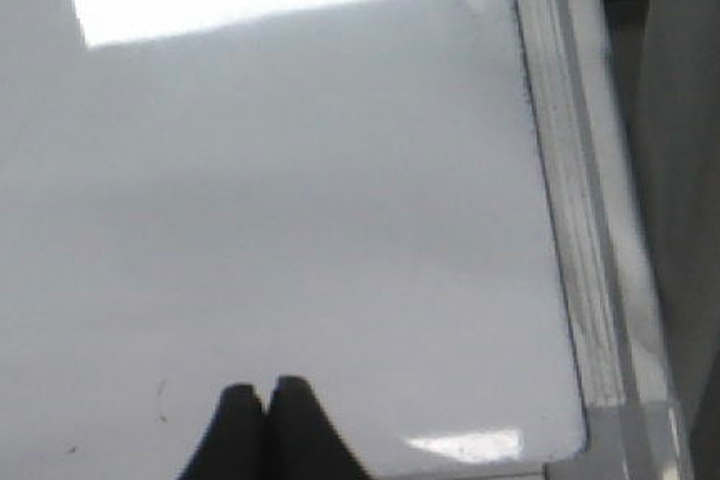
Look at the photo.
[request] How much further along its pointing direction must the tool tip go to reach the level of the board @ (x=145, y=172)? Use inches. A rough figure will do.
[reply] Around 4 in.
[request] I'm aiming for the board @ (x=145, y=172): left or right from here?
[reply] Left.
